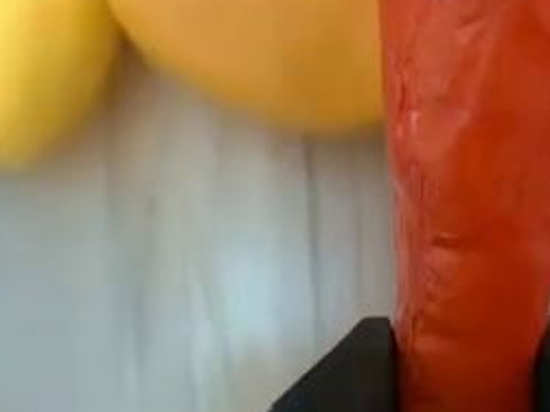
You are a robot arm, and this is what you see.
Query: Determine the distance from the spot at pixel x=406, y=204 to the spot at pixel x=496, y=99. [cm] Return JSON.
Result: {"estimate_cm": 1.8}
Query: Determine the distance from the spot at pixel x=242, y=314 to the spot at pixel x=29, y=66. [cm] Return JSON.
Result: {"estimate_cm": 7.8}
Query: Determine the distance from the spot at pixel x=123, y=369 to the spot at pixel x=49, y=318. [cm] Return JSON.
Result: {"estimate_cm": 2.4}
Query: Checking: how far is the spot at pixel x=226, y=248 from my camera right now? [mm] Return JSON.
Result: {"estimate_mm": 194}
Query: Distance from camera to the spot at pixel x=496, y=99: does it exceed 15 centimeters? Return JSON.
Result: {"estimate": false}
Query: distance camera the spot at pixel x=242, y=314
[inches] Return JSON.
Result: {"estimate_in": 7.5}
